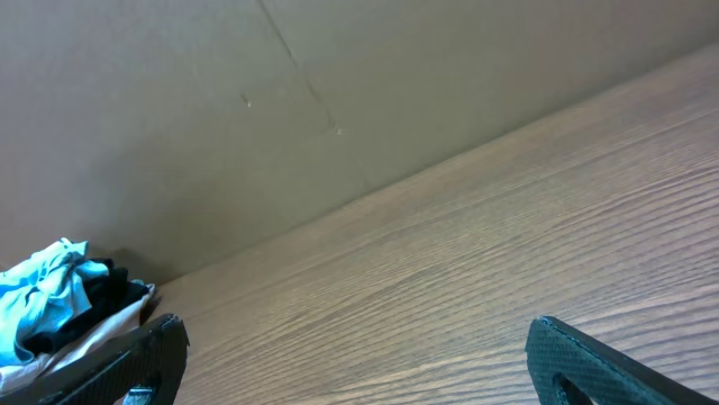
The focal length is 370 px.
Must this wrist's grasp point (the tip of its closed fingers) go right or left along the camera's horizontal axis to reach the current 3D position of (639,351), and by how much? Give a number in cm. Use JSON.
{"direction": "right", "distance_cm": 18.2}

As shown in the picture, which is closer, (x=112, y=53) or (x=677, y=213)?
(x=677, y=213)

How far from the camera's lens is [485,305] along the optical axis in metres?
0.32

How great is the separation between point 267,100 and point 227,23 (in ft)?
0.39

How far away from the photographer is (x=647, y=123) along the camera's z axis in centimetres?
42.6

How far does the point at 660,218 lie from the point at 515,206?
0.441 ft

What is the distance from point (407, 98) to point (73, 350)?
645 mm

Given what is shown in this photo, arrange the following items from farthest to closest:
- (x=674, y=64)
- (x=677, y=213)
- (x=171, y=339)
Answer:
(x=674, y=64) > (x=677, y=213) > (x=171, y=339)

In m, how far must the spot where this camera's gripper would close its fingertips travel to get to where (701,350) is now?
0.24

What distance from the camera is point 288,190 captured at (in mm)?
656

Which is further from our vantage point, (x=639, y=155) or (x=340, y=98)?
(x=340, y=98)

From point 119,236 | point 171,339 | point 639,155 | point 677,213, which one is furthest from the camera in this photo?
point 119,236

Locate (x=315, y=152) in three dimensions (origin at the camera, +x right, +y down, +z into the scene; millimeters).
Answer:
(-69, -82, 616)

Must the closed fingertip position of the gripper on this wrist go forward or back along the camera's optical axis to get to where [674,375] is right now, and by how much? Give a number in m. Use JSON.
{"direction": "forward", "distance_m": 0.117}

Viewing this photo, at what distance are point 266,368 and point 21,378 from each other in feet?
1.27

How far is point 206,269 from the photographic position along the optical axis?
74.7 centimetres

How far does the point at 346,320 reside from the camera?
39.8cm

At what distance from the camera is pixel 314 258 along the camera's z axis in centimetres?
55.7

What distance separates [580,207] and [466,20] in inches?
11.95

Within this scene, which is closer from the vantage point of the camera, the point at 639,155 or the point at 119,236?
the point at 639,155

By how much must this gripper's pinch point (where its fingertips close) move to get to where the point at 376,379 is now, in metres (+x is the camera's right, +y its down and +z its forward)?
(0.018, 0.119, 0.219)

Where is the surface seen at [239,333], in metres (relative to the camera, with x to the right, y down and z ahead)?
(-0.155, 0.176, 0.483)

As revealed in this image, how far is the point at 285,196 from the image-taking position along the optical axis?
662 mm

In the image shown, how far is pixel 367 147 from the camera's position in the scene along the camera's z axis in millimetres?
610

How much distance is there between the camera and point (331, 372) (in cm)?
34.4

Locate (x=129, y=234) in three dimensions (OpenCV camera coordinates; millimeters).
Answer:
(-453, 67, 724)

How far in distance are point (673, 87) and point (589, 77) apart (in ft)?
0.35
